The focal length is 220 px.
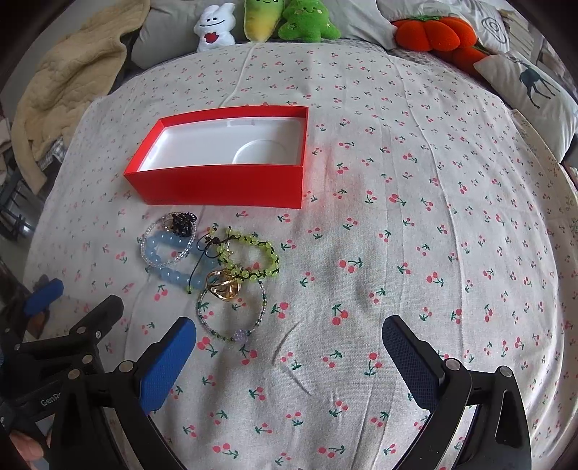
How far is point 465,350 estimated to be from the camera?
0.444 feet

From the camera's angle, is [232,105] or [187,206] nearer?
[187,206]

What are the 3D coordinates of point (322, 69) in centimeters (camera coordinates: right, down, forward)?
(5.6, -31.8, 28.3)

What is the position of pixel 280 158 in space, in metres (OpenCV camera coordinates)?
(-0.008, -0.084, 0.183)

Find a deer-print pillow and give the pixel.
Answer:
[534, 90]

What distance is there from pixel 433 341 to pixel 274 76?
1.409ft

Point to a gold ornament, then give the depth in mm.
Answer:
[224,285], 177 mm

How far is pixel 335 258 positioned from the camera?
178mm

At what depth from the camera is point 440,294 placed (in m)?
0.16

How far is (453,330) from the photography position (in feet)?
0.47

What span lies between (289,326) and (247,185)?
0.12m

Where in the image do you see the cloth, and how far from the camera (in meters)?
(415, 235), 0.180 meters

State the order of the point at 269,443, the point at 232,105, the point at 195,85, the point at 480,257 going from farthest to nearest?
the point at 195,85, the point at 232,105, the point at 480,257, the point at 269,443

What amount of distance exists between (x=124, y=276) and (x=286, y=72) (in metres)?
0.39

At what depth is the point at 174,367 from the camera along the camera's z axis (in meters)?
0.08

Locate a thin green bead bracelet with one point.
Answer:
[231, 334]

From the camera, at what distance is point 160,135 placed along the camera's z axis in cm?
20.2

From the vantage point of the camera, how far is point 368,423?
11.8 cm

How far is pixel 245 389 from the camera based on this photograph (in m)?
0.14

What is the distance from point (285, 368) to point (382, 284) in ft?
0.32

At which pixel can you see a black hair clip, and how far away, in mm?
(182, 221), 196 mm

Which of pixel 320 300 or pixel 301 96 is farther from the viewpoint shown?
pixel 301 96

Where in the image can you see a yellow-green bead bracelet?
(252,253)
